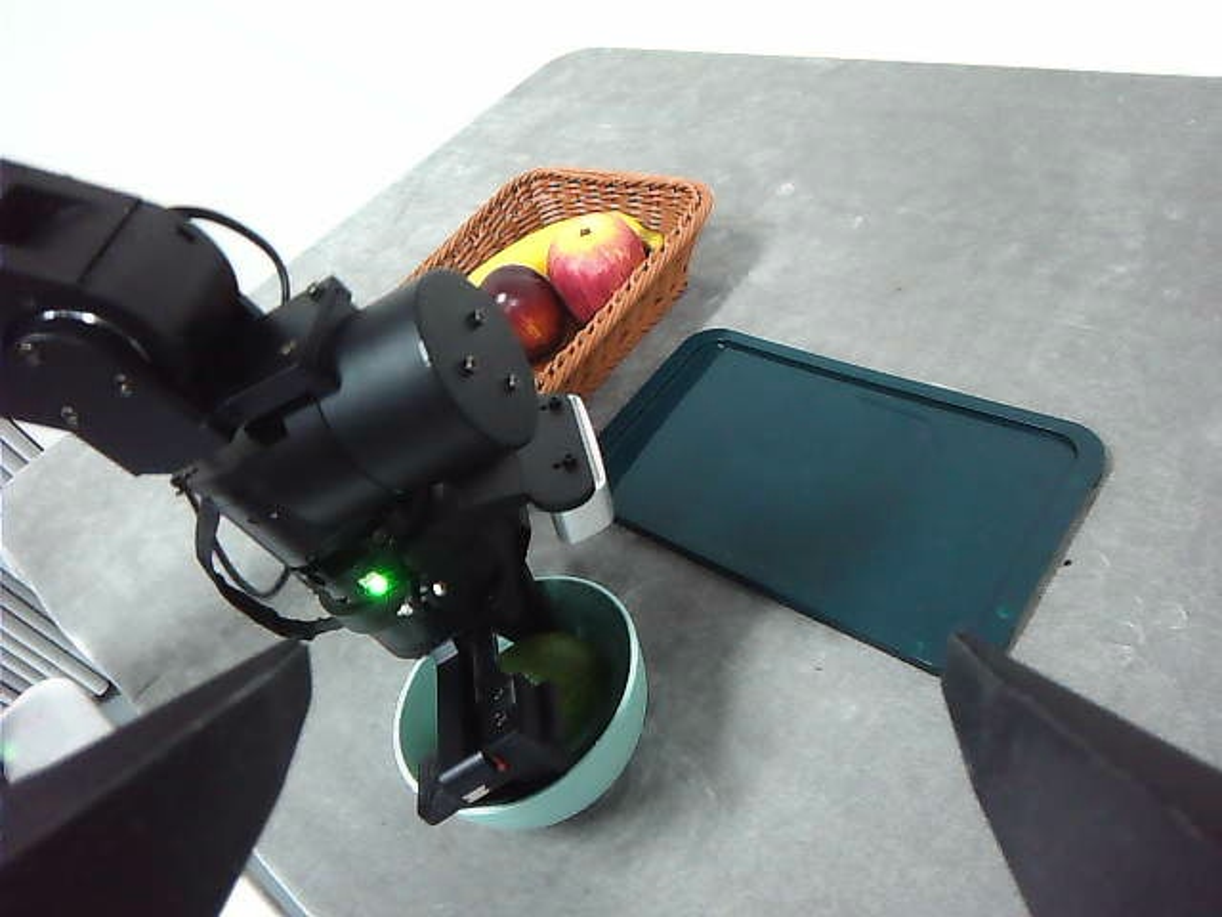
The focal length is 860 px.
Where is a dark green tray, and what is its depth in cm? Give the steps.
Location: (842, 490)
Edge pixels: (648, 382), (1055, 572)
Apparent size = √((1055 - 648)² + (572 - 382)²) = 449 px
True size ≈ 27.0 cm
Depth = focal length × true size / apparent size = 860 × 27.0 / 449 = 51.7 cm
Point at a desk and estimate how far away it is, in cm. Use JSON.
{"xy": [917, 230], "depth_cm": 62.5}
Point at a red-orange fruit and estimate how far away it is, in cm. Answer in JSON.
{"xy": [594, 256], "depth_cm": 57.9}
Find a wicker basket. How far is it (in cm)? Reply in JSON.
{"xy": [642, 289], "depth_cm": 56.4}
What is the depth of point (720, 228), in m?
0.696
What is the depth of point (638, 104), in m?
0.894
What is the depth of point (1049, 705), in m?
0.097
